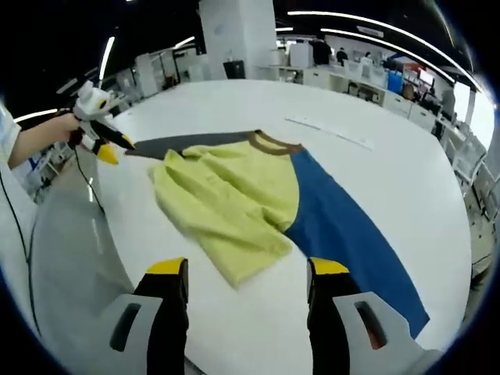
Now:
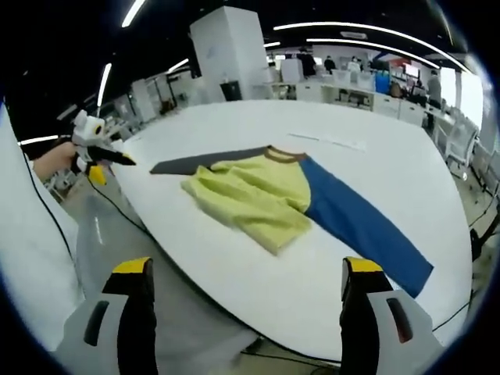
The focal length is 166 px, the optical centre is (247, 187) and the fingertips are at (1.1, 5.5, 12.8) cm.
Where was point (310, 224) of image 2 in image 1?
[290, 250]
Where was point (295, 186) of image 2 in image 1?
[280, 189]
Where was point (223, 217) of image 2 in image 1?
[177, 223]
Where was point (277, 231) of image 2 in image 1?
[242, 255]
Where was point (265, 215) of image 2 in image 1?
[227, 231]
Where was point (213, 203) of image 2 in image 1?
[169, 202]
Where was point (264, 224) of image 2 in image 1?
[227, 242]
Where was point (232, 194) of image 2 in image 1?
[196, 192]
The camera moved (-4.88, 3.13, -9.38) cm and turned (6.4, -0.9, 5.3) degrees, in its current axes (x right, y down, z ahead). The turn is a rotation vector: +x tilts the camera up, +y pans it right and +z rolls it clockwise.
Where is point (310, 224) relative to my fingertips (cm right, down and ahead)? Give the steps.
Match in image 1: (290, 250)
Lens distortion: small
Without the rotation = (290, 250) rotated by (-6.4, 0.9, -5.3) degrees = (302, 268)
Disparity in y = 268 - 224 = 44 px
Pixels from centre = 268 - 187 = 81 px
Depth = (focal length · move down - pixels from centre · move ahead) / disparity = (166 · 3.13 - 81 · (-9.38)) / 44 = (519.58 - (-759.78)) / 44 = 1279.36 / 44 = 29.1 cm
Right of the camera ≈ 12.0 cm
Down from the camera ≈ 7.0 cm
From the fingertips = (right, down, depth) - fingertips = (12.0, 7.0, 29.1) - (1.1, 5.5, 12.8) = (10.9, 1.5, 16.3) cm
Would closing now pinch that exact spot? no
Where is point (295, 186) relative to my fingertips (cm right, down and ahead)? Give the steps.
Match in image 1: (280, 189)
Lens distortion: small
Without the rotation = (280, 189) rotated by (-6.4, 0.9, -5.3) degrees = (284, 204)
Disparity in y = 204 - 186 = 18 px
Pixels from centre = 204 - 187 = 17 px
Depth = (focal length · move down - pixels from centre · move ahead) / disparity = (166 · 3.13 - 17 · (-9.38)) / 18 = (519.58 - (-159.46)) / 18 = 679.04 / 18 = 37.7 cm
Right of the camera ≈ 11.3 cm
Down from the camera ≈ -0.3 cm
From the fingertips = (right, down, depth) - fingertips = (11.3, -0.3, 37.7) - (1.1, 5.5, 12.8) = (10.2, -5.8, 24.9) cm
Would closing now pinch that exact spot? no
